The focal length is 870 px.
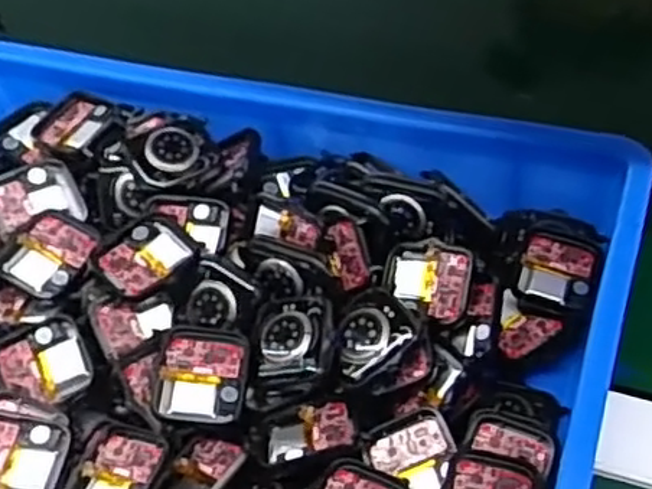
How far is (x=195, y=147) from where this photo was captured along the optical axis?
439 mm

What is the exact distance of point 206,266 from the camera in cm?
39.7

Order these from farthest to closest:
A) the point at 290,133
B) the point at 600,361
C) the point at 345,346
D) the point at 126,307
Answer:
the point at 290,133
the point at 126,307
the point at 345,346
the point at 600,361

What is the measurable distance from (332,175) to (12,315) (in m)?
0.163

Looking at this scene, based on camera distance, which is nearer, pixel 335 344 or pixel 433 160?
pixel 335 344

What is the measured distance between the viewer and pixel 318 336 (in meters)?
0.363

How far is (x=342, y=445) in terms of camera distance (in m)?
0.338

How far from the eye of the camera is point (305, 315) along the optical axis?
0.371 m

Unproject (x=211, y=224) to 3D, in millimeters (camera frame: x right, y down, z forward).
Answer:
(-54, -9, 421)

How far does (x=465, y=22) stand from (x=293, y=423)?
3.199 ft

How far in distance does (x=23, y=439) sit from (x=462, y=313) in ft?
0.619

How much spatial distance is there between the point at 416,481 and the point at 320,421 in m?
0.048

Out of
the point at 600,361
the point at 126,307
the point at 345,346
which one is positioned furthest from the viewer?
the point at 126,307

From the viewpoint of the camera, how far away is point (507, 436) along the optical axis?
0.334 metres

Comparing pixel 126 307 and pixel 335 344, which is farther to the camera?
pixel 126 307

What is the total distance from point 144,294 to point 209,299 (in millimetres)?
28

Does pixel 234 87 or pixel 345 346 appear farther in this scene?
pixel 234 87

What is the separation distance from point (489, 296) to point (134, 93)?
22.8 centimetres

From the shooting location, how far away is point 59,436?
0.359 m

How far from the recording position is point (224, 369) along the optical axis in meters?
0.369

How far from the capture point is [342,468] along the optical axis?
33.4 centimetres

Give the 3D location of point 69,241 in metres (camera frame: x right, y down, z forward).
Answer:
(-0.121, -0.001, 0.427)

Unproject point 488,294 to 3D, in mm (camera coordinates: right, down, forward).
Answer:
(71, 22, 375)
